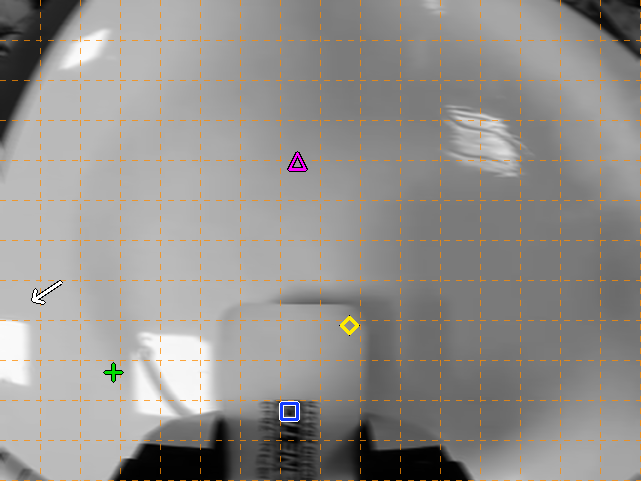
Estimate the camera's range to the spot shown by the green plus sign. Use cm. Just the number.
11.5
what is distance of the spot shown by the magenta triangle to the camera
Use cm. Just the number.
14.7
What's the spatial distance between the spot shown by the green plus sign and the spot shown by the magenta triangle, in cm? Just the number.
13.5
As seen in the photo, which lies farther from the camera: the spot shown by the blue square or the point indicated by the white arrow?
point indicated by the white arrow
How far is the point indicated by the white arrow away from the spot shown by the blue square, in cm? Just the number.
15.9
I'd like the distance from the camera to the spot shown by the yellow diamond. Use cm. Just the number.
9.5
